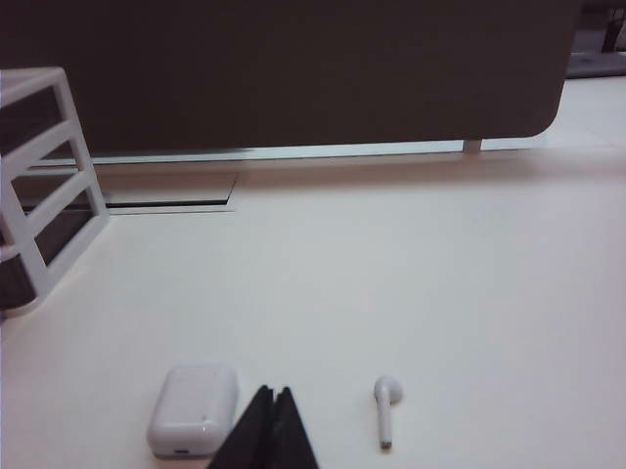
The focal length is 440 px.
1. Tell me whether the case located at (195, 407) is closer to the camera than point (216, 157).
yep
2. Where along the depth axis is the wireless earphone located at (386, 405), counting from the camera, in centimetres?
about 26.2 centimetres
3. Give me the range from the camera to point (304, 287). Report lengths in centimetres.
about 36.8 centimetres
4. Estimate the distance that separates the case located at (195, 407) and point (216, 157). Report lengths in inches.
about 17.7 inches
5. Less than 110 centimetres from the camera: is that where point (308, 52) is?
yep
